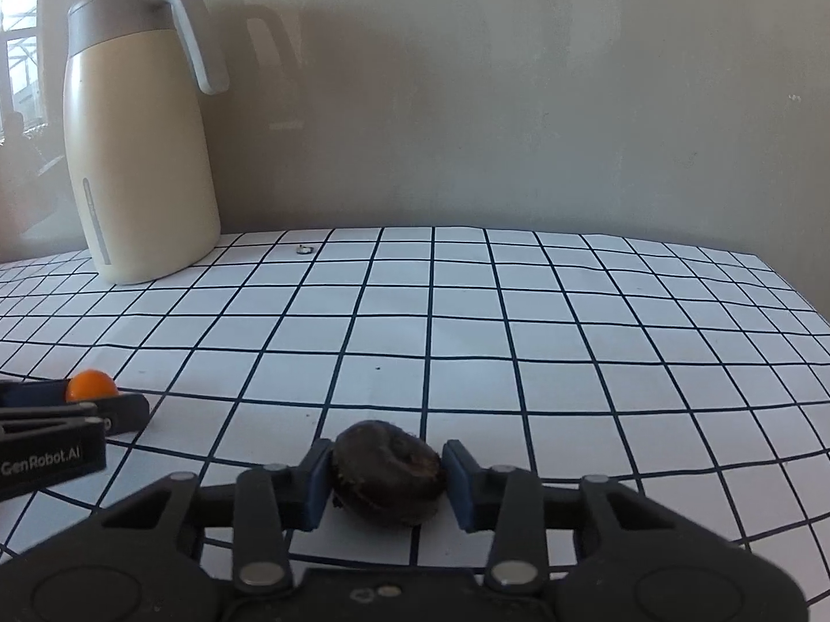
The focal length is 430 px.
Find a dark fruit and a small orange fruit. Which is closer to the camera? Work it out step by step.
Dark fruit: at (388, 476), depth ≈ 11.9 cm
Small orange fruit: at (90, 385), depth ≈ 18.1 cm
Comparison: 11.9 < 18.1
Closer to the camera: dark fruit
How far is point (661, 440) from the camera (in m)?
0.17
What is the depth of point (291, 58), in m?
0.32
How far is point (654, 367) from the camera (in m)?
0.21
